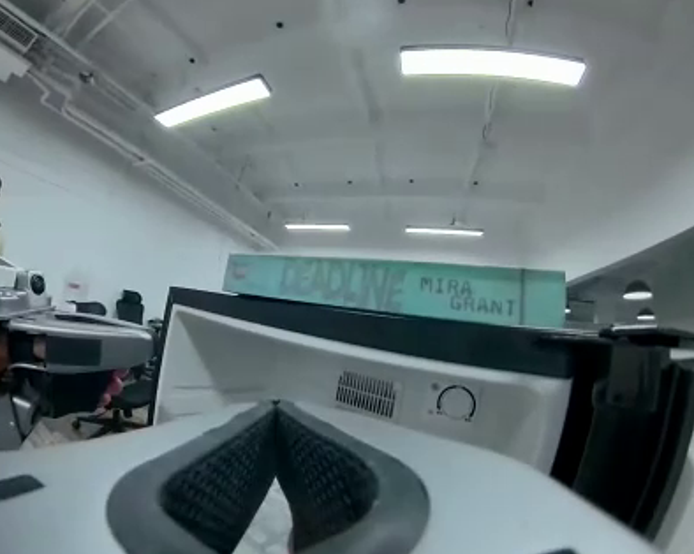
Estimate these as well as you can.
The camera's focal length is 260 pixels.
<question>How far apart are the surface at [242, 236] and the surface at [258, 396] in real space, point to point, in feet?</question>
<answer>The distance from the surface at [242, 236] to the surface at [258, 396] is 15.7 ft.</answer>
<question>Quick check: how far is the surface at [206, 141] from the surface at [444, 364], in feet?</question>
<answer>The real-world distance between the surface at [206, 141] and the surface at [444, 364] is approximately 14.4 ft.</answer>
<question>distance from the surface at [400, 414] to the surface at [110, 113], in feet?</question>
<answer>The actual distance between the surface at [400, 414] and the surface at [110, 113] is close to 11.3 ft.</answer>
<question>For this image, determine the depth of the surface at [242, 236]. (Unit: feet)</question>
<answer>The z-distance from the camera to the surface at [242, 236] is 15.5 ft.</answer>
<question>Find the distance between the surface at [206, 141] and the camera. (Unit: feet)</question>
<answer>The distance from the camera to the surface at [206, 141] is 11.0 ft.</answer>
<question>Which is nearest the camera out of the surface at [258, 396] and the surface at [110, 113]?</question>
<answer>Of the surface at [258, 396] and the surface at [110, 113], the lower depth value goes to the surface at [258, 396].</answer>
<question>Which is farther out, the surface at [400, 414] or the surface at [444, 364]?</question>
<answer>In terms of distance to the camera, between the surface at [400, 414] and the surface at [444, 364] the larger belongs to the surface at [400, 414].</answer>
